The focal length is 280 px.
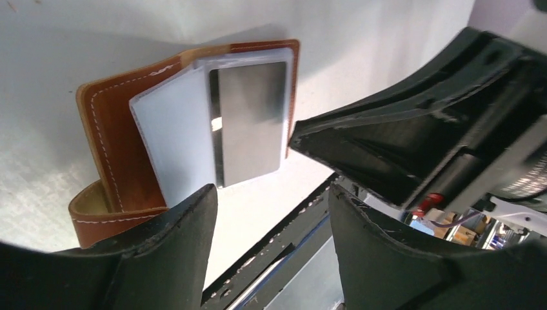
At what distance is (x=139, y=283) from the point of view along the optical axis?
0.209 feet

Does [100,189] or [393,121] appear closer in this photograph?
[100,189]

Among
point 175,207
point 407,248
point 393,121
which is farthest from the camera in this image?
point 393,121

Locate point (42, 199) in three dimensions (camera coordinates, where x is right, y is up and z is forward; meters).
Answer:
(-0.113, -0.021, 0.134)

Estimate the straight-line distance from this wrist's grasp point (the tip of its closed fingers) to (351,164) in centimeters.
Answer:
6.0

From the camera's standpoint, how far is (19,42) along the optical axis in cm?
10.5

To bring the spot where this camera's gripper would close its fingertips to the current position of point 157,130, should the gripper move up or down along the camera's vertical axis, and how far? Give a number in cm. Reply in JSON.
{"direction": "up", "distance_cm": 2.9}

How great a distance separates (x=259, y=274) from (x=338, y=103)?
22.0 cm

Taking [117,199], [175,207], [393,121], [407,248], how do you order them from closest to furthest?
[407,248] → [175,207] → [117,199] → [393,121]

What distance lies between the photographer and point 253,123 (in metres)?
0.19

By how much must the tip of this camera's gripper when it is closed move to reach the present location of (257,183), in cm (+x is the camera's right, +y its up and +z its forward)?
(-1.5, -0.7, 10.2)

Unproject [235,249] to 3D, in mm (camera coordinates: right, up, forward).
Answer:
(-39, -92, 274)

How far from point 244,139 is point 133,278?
0.13m

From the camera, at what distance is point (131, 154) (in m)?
0.14

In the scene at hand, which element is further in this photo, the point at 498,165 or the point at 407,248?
the point at 498,165

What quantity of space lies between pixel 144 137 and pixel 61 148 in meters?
0.05

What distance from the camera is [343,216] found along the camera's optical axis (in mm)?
115

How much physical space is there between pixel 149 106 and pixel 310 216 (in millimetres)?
282

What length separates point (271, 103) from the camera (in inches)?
7.41

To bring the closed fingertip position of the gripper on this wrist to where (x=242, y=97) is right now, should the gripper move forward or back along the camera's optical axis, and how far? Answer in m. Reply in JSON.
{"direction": "forward", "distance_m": 0.023}

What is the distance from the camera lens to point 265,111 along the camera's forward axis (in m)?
0.19

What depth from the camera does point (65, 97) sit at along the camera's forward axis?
0.12 metres

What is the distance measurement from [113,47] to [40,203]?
0.08 m

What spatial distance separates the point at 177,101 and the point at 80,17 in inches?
1.97

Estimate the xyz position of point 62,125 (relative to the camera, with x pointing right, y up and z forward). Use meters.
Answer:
(-0.098, 0.014, 0.126)

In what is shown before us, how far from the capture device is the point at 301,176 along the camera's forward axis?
0.30 meters

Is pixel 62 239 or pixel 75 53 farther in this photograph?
pixel 62 239
